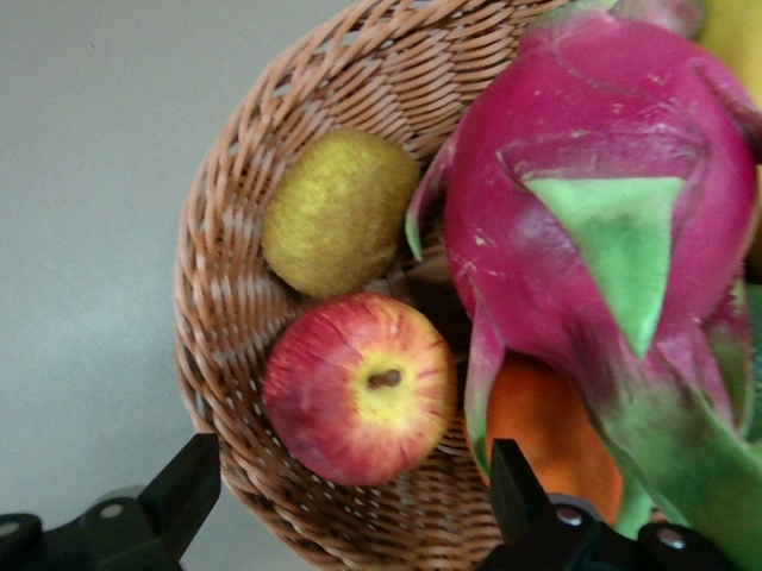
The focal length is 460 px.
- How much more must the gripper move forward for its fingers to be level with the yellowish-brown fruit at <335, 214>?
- 1 cm
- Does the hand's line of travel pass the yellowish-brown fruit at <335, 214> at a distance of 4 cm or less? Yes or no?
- no
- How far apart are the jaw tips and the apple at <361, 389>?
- 3 cm
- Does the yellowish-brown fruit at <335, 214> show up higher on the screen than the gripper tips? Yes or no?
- yes
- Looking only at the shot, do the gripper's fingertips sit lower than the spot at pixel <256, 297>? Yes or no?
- yes
